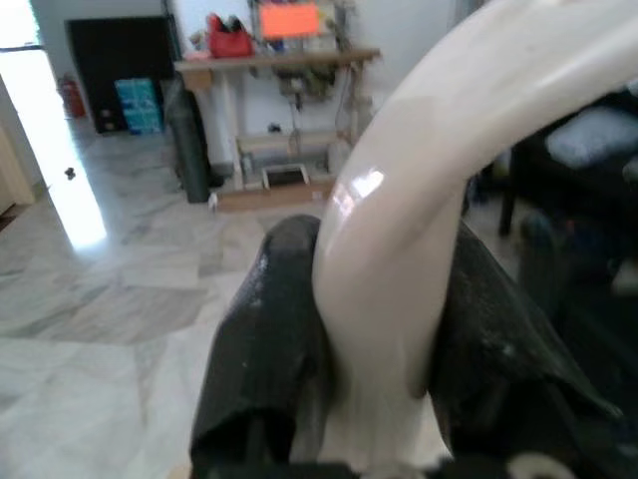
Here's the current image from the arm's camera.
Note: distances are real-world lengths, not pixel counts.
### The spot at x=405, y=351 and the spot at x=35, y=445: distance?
121.0 cm

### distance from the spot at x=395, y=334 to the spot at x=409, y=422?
2.4 cm

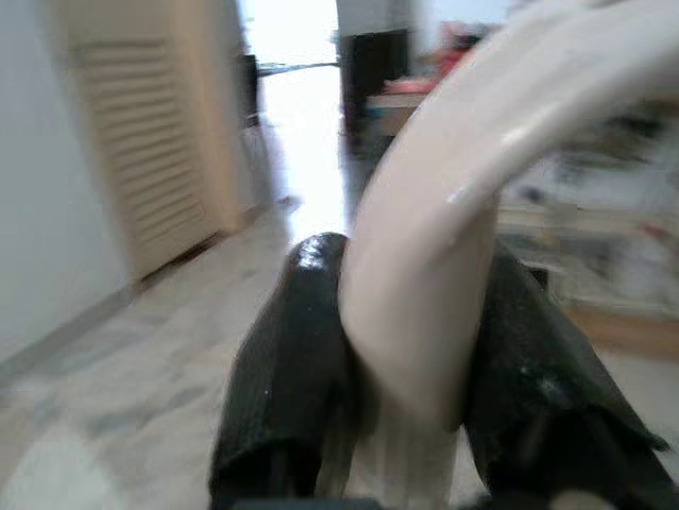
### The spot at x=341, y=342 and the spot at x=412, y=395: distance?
1.3 cm

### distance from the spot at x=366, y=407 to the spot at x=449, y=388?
1.3 cm

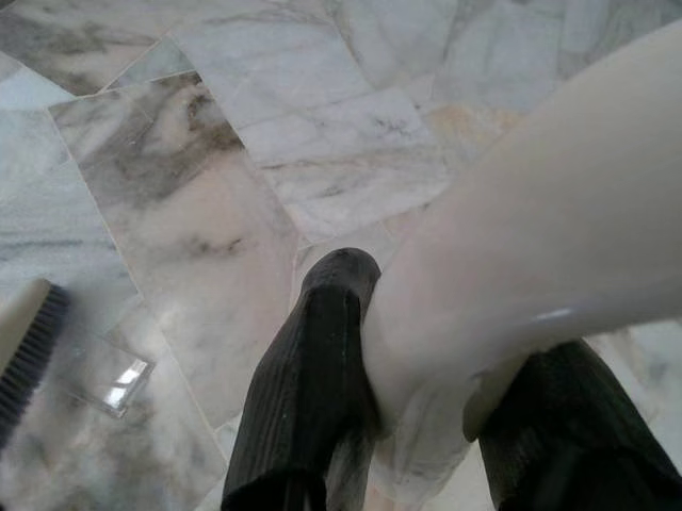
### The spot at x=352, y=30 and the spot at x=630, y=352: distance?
95.7 cm

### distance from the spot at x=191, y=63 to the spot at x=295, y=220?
44.0 cm

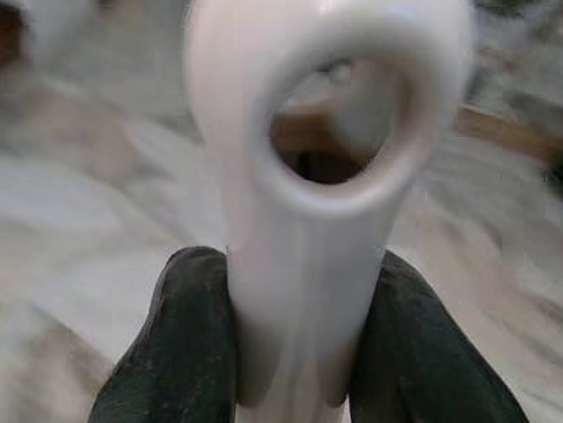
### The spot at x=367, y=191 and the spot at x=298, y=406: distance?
4.0 cm

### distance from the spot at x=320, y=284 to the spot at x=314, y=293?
0.2 cm

